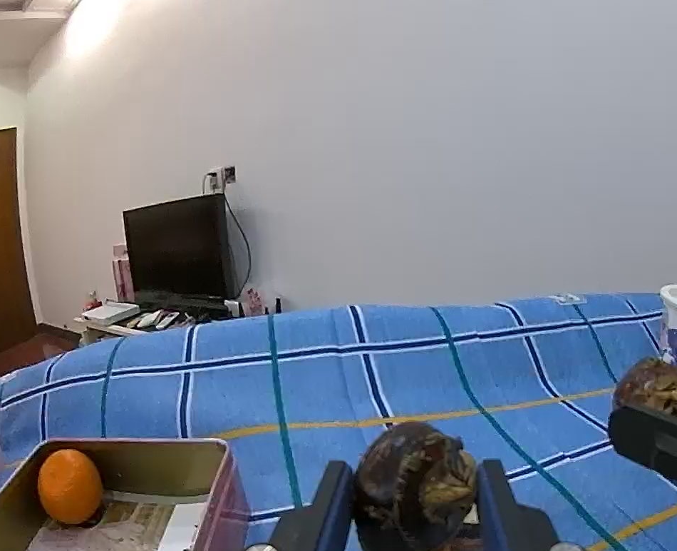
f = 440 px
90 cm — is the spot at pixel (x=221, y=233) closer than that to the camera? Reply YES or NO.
NO

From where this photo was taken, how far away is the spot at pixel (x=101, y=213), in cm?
Around 249.9 cm.

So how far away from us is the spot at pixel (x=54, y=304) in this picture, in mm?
That's 3234 mm.

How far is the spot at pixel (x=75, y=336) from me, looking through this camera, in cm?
Approximately 318.0 cm.

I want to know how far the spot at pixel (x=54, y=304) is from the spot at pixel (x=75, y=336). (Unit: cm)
Around 38.1 cm.

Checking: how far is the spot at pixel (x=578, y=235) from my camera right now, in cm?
About 116.2 cm from the camera.

